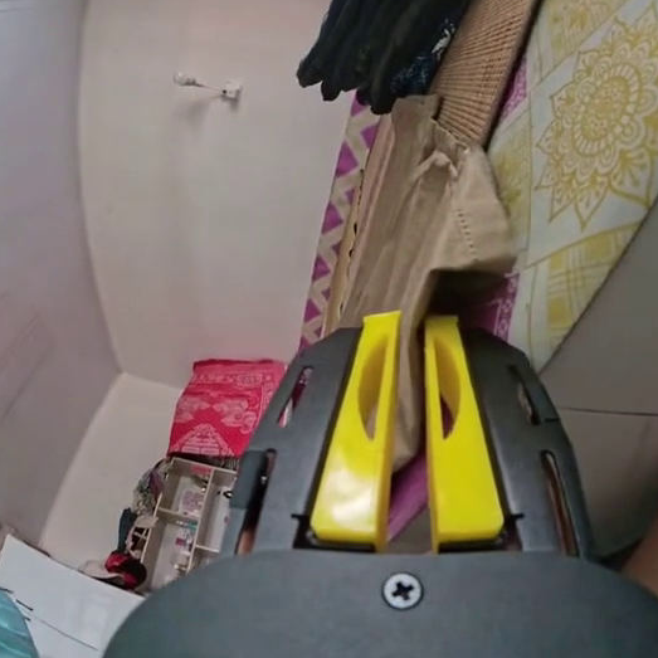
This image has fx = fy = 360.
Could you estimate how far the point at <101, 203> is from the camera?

332 cm

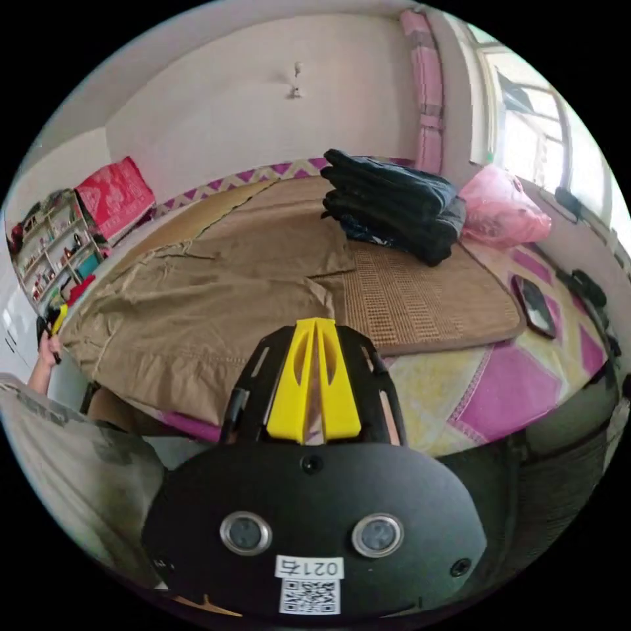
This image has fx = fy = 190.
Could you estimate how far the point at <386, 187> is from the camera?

52 cm

